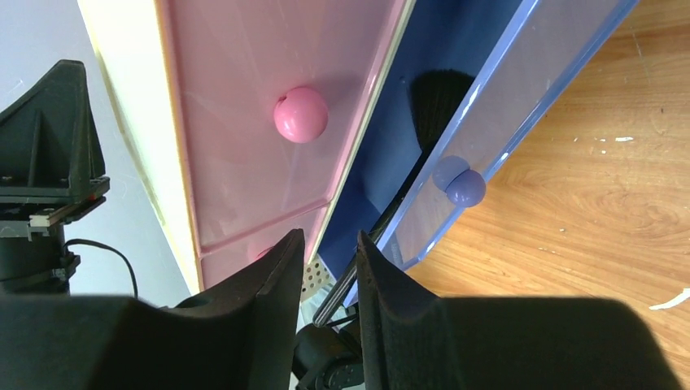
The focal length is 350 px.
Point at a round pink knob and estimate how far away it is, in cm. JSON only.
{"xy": [300, 111], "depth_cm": 11.5}
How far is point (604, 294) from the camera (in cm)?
25.2
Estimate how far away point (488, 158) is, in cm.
17.3
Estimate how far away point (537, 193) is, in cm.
26.8
